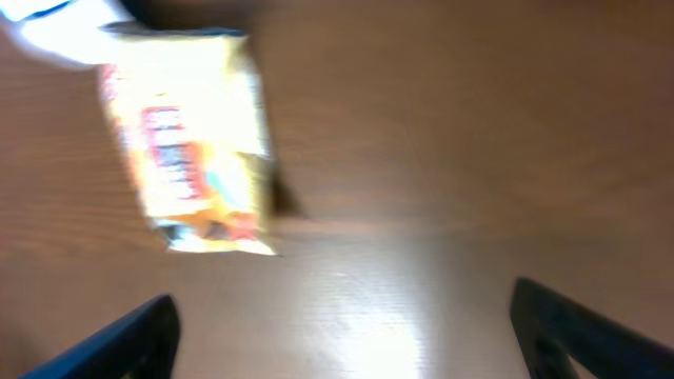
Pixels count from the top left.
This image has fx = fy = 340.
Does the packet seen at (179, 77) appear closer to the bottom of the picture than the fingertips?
No

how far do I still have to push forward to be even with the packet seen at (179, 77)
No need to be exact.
About 212 millimetres

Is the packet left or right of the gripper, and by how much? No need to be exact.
Left: 125 millimetres

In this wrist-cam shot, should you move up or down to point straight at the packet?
Up

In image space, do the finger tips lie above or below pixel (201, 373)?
Above

